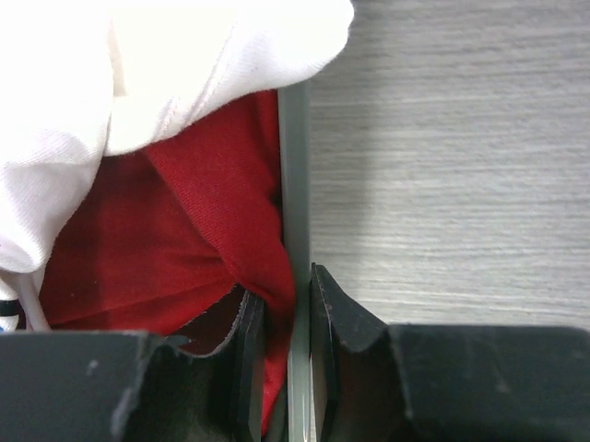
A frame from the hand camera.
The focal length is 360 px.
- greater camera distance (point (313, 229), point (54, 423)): Point (313, 229)
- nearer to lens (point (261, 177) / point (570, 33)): Point (261, 177)
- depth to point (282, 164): 115mm
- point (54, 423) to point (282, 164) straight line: 94mm
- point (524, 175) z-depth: 159mm
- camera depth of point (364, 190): 171mm
